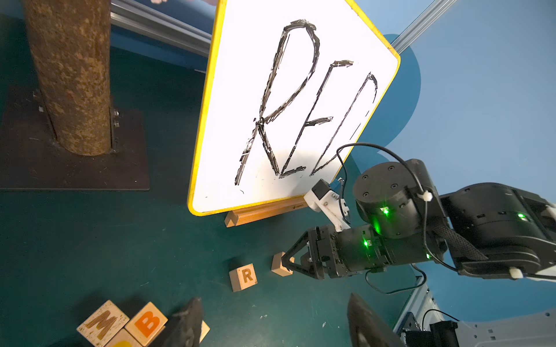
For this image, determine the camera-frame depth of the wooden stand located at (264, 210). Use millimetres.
Estimated at 332 mm.
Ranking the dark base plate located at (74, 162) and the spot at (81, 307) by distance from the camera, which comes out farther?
Probably the dark base plate located at (74, 162).
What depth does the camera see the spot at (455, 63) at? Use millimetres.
About 590 mm.
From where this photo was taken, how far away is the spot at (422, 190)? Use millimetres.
Looks like 197 mm.
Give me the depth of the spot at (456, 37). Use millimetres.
581 mm from the camera.
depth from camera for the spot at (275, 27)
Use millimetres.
It's 182 mm away.
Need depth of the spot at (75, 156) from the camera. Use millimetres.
I'd estimate 252 mm.
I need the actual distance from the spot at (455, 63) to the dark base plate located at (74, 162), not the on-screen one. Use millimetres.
I'd say 932 mm.
